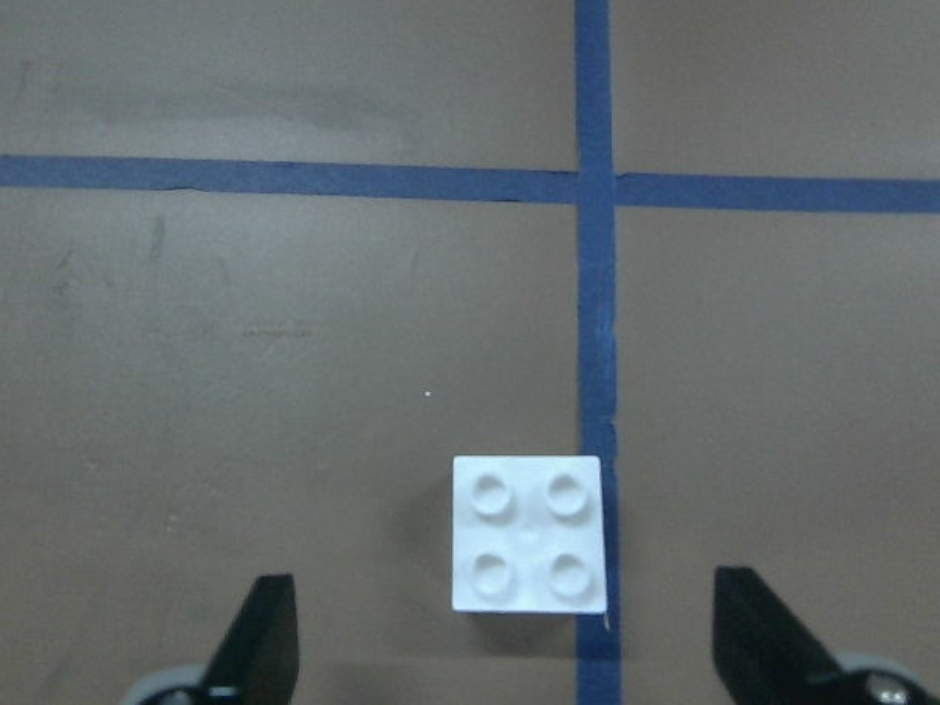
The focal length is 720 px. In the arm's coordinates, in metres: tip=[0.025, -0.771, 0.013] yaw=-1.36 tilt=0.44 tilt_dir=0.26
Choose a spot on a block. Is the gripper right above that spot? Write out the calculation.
Block: at (528, 546)
Where the gripper would land: (502, 597)
Gap right in the picture ≈ 0.005 m
Gap up in the picture ≈ 0.010 m
Picture right, in the arm's axes = (cos(yaw), sin(yaw)) = (cos(-1.36), sin(-1.36)) = (0.209, -0.978)
Picture up, in the arm's axes = (-sin(yaw), cos(yaw)) = (0.978, 0.209)
Move = gap right * picture right + gap up * picture up = 0.005 * (0.209, -0.978) + 0.010 * (0.978, 0.209) = (0.011, -0.003) m
New position = tip + move = (0.025, -0.771) + (0.011, -0.003) = (0.036, -0.774) m
Distance to move = sqrt(0.011^2 + (-0.003)^2) = 0.011 m
Lined up (within 0.02 m)? 0.011 < 0.02, so yes
